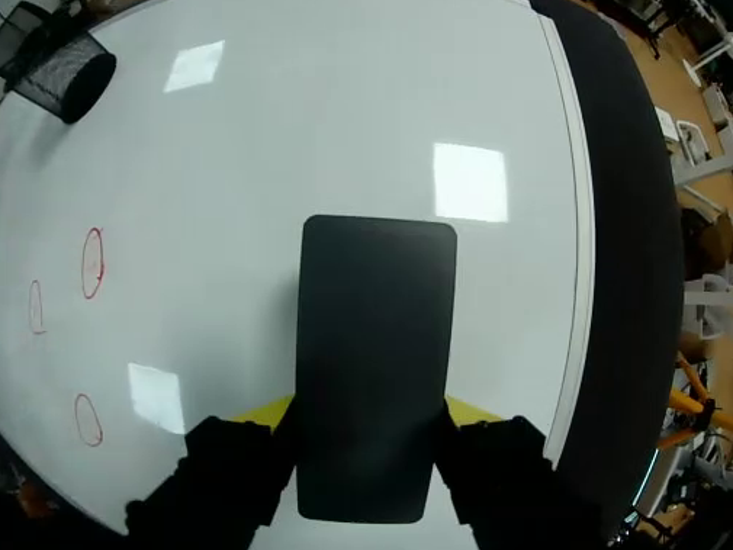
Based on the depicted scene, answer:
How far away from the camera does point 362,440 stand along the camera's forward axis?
0.086 m

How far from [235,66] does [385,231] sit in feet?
0.590

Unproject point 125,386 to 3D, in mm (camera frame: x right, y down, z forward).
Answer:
(-169, 77, 154)

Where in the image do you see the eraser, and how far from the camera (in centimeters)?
(375, 364), 8.8 centimeters

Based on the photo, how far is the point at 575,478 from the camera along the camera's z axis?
0.519 ft

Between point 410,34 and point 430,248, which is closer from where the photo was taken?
point 430,248

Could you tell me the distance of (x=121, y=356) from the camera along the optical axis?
0.154m

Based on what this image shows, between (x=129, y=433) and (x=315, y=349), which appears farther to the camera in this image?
(x=129, y=433)

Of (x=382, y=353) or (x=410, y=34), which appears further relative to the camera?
(x=410, y=34)

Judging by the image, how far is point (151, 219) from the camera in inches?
6.22

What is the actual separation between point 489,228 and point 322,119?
115mm

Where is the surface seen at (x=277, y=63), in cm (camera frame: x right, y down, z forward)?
(-5.8, -14.3, 16.3)

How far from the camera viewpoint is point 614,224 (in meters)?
0.167

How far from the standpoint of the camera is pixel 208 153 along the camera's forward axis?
160 millimetres

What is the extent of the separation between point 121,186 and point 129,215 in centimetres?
2.7

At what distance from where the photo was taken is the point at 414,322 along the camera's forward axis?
8.9 centimetres

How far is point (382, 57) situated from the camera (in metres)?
0.165

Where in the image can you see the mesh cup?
(63, 77)

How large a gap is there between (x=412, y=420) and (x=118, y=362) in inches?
7.85
